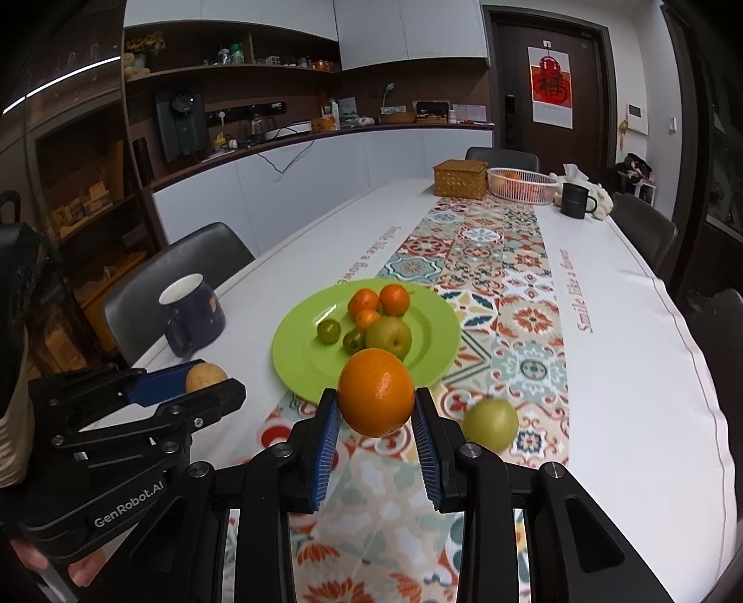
i need the depth for the orange @ 375,386
Use cm.
Answer: around 10.4 cm
2 cm of clearance, enough for the orange @ 375,386?
Answer: nope
What distance separates the large green apple @ 388,333 from the camera? Use cm.
Answer: around 28.3 cm
